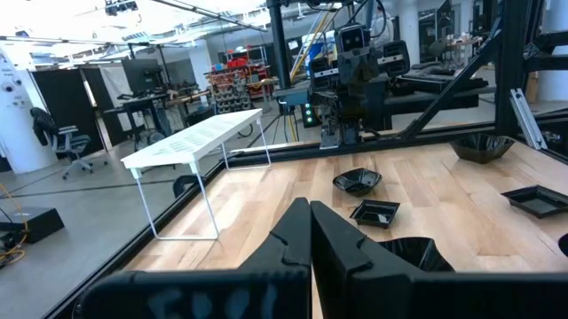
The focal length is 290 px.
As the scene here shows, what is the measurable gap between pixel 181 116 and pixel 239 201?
366.0 cm

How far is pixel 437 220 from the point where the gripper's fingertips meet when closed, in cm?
34.1

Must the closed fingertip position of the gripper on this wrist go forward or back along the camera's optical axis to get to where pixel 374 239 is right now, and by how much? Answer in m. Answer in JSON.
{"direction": "forward", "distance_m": 0.268}

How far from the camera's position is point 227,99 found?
4000mm

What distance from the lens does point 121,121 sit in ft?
14.950

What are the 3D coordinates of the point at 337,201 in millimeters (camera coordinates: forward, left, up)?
(486, -86, -67)

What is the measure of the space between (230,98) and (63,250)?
2.549 m

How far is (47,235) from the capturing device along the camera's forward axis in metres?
2.709

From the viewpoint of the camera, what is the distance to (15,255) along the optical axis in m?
2.409

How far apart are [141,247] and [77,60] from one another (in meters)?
5.203

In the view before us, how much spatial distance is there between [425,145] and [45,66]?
548.6 cm

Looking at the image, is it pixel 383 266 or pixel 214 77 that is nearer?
pixel 383 266

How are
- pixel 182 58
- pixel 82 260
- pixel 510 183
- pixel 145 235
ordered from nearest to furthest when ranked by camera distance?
1. pixel 510 183
2. pixel 145 235
3. pixel 82 260
4. pixel 182 58

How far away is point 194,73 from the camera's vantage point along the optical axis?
14.059ft

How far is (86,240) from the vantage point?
230.2 cm

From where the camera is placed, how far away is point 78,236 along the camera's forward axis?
241.3 cm

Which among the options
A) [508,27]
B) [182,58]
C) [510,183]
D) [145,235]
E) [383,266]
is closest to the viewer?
[383,266]

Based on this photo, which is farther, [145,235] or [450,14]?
[450,14]

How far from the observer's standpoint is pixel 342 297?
0.222ft

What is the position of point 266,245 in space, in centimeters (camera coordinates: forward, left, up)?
(7.1, 0.5, -2.0)

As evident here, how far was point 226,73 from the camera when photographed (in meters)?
4.036

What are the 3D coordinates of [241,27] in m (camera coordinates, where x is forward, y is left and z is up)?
(4.419, 0.693, 2.074)

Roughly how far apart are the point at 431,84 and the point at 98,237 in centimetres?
254.3

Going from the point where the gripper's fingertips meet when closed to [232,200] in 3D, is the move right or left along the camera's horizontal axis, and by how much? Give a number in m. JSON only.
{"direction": "left", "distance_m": 0.119}

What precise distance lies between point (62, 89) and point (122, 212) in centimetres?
281.4

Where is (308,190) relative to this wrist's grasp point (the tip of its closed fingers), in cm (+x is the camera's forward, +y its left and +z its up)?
(43.7, -3.1, -3.4)
